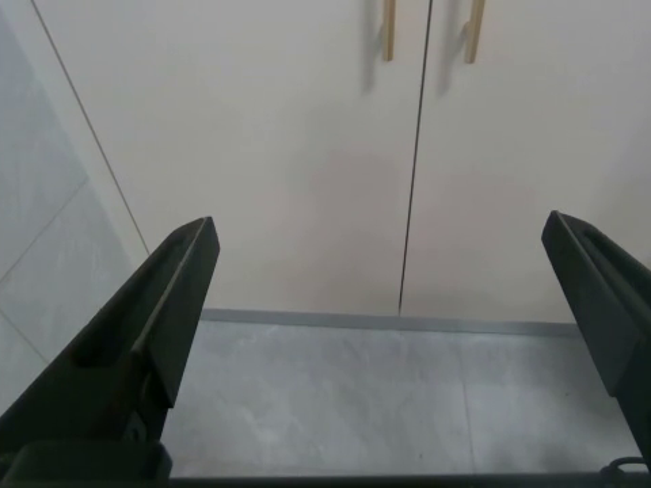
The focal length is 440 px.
Q: closest to cam between the point at (x=67, y=50) and the point at (x=326, y=378)?
A. the point at (x=326, y=378)
B. the point at (x=67, y=50)
A: B
Q: quick q: the cabinet doors at (x=297, y=136) under 30 centimeters from the cam?
A. No
B. Yes
A: A
Q: Distance between the point at (x=395, y=387) and the cabinet doors at (x=297, y=136) please
A. 13.8 centimeters
B. 51.8 centimeters
C. 7.1 centimeters
D. 26.7 centimeters
A: B
Q: distance from camera to the point at (x=425, y=385)?
A. 21.3 centimeters
B. 42.1 centimeters
C. 164.3 centimeters
D. 83.2 centimeters
A: D
Q: The point at (x=358, y=174) or the point at (x=395, y=387): which one is nearer the camera?
A. the point at (x=395, y=387)
B. the point at (x=358, y=174)
A: B
Q: Is the point at (x=114, y=80) in excess of 100 centimeters from the lens?
A. Yes
B. No
A: B
Q: What's the camera depth reading for the point at (x=250, y=260)?
A. 158.9 centimeters
B. 73.3 centimeters
C. 33.8 centimeters
A: B
